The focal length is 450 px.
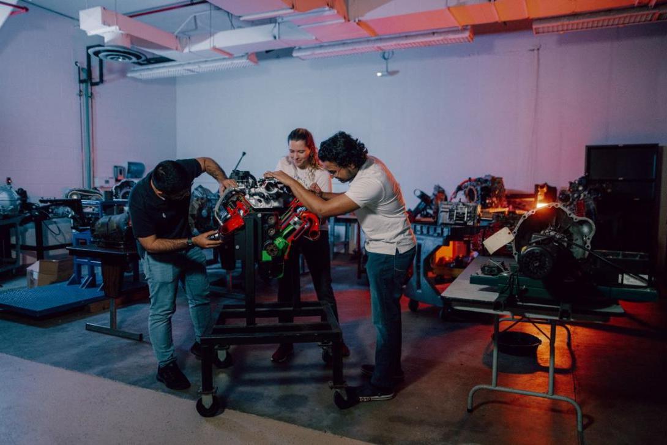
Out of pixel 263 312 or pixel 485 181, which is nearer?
pixel 263 312

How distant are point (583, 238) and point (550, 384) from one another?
83 cm

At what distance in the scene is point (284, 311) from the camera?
255 centimetres

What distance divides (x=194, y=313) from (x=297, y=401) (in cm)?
81

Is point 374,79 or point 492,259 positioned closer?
point 492,259

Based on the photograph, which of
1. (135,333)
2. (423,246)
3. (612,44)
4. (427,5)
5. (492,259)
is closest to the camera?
(492,259)

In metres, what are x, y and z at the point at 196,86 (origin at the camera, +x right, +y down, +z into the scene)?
(-2.62, -2.60, 8.60)

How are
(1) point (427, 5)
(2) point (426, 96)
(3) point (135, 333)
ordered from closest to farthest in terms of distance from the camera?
(3) point (135, 333) → (1) point (427, 5) → (2) point (426, 96)

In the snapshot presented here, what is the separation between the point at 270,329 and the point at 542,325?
102 inches

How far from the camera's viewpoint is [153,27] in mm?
5863

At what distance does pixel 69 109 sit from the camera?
263 inches

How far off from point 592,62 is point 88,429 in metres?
6.60

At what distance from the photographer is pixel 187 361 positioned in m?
2.94

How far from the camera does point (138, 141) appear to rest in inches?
312

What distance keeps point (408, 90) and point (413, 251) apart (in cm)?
508

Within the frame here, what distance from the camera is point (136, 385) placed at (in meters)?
2.59

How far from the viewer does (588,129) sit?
19.5ft

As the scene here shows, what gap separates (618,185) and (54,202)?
6507 millimetres

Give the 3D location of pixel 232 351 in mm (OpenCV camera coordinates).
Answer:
(-697, 889, 3109)

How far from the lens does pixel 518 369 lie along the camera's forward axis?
9.41 feet

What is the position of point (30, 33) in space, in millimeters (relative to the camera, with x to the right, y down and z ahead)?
(-4098, -2548, 6105)

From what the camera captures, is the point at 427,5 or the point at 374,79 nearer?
the point at 427,5

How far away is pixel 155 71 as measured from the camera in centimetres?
700
